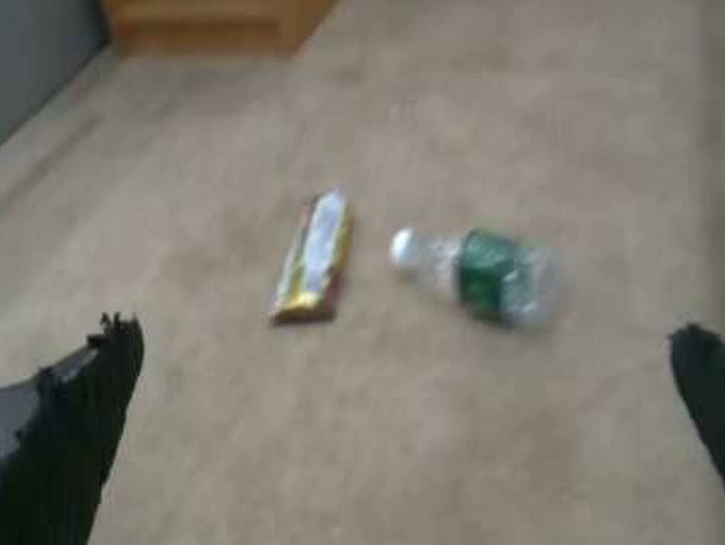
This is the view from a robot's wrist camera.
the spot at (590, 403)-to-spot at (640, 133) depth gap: 29.5 cm
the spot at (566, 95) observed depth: 97.2 cm
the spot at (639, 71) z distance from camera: 98.9 cm
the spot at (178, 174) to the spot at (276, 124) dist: 16.9 cm
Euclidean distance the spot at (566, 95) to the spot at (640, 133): 13.1 cm
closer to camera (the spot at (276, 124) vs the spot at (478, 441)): the spot at (478, 441)
